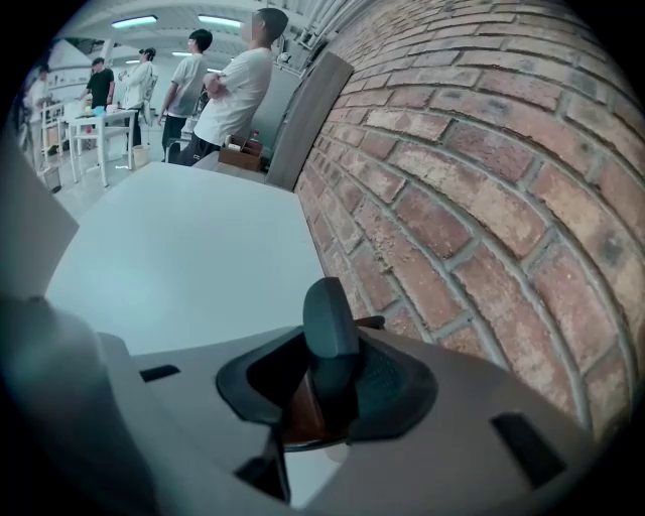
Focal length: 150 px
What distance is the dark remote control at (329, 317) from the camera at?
About 8.5 cm
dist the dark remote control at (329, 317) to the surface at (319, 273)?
About 27.1 cm
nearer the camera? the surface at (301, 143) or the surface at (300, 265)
The surface at (300, 265)
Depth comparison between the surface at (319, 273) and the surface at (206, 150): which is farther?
The surface at (206, 150)
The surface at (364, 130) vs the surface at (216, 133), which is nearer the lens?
The surface at (364, 130)
